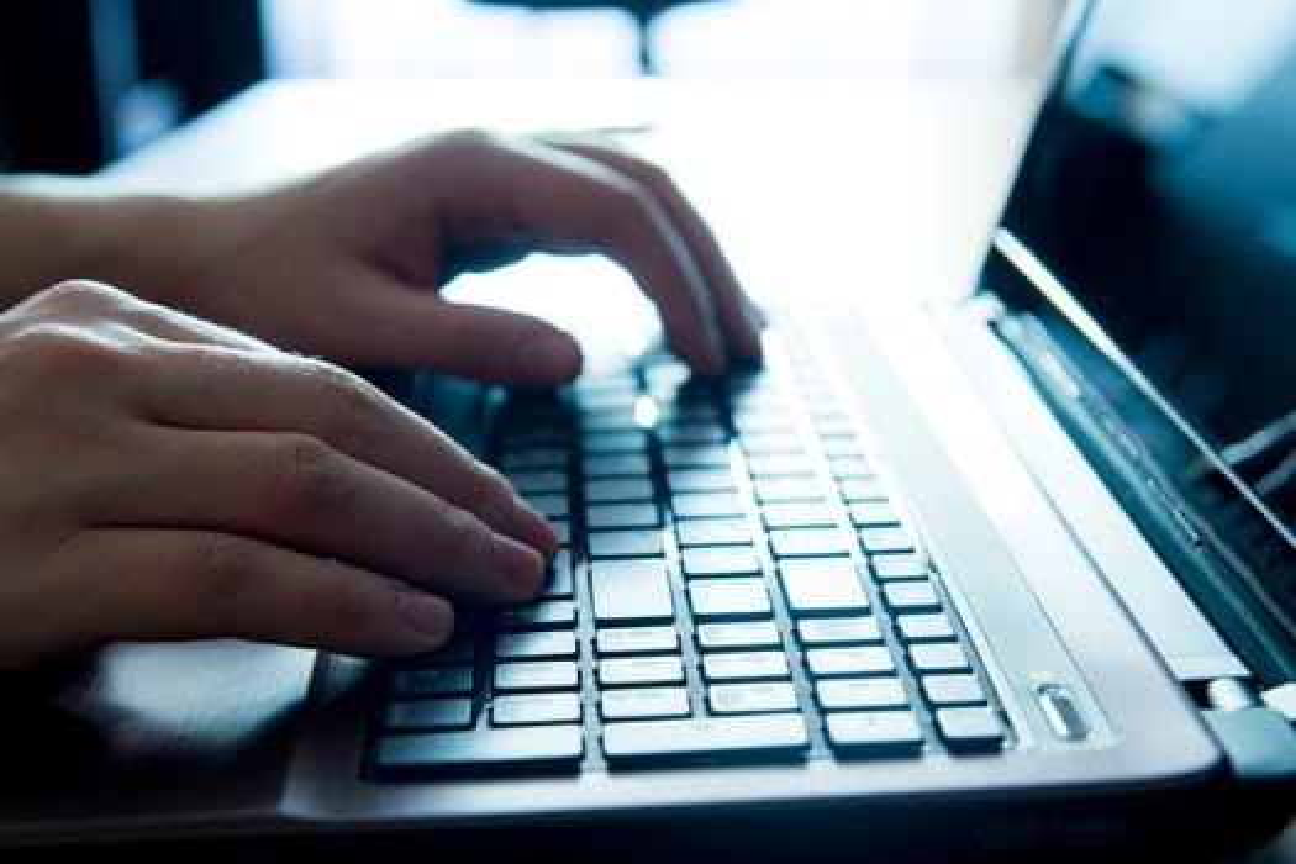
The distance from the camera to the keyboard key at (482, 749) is 14 inches.
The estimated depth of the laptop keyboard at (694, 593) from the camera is 16 inches.
